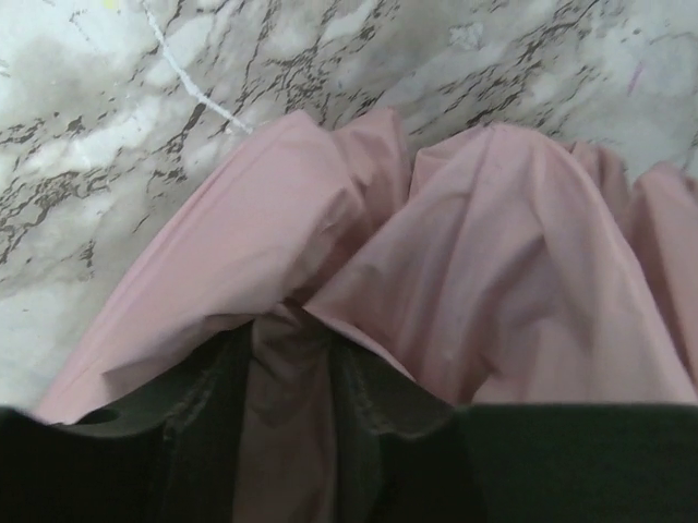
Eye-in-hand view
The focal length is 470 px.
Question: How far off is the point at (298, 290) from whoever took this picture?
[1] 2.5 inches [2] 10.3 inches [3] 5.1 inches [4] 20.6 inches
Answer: [3] 5.1 inches

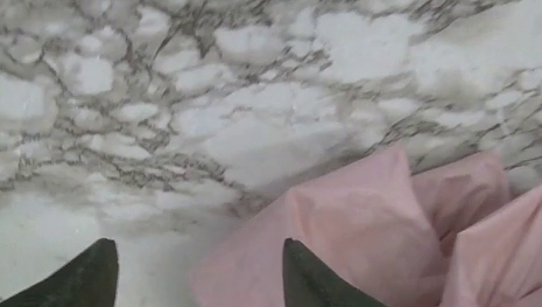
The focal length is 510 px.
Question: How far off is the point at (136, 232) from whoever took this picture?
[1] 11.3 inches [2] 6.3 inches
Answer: [1] 11.3 inches

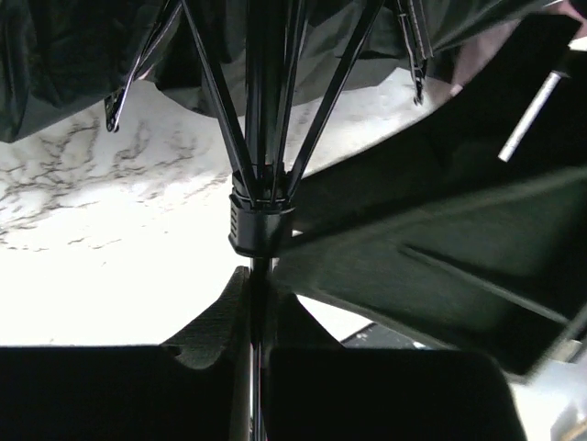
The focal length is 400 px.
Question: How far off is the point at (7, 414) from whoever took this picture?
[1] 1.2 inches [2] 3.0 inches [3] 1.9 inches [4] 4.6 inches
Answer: [1] 1.2 inches

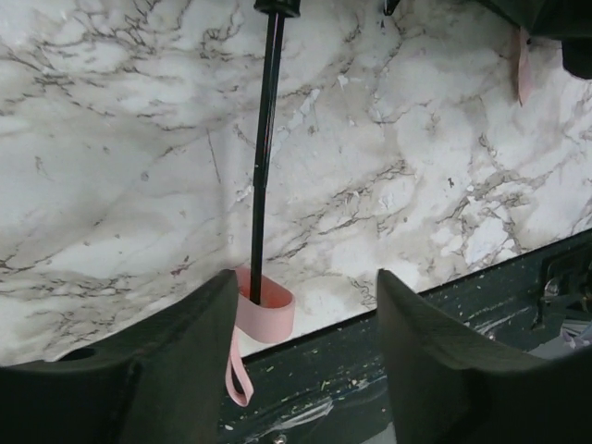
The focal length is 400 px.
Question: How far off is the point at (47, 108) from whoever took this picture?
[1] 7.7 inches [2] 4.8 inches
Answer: [1] 7.7 inches

